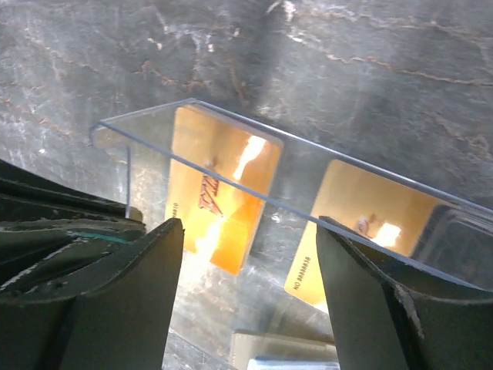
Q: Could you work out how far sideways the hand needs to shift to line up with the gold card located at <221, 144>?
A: left 0.015 metres
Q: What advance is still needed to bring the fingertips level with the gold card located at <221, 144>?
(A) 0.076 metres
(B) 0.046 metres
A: (B) 0.046 metres
